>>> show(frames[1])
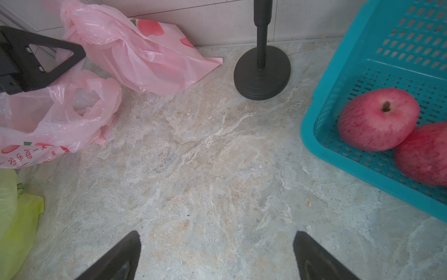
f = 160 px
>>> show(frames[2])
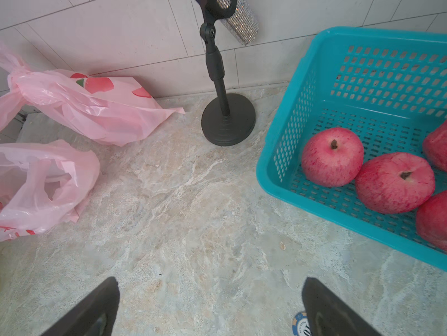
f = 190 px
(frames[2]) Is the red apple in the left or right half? right
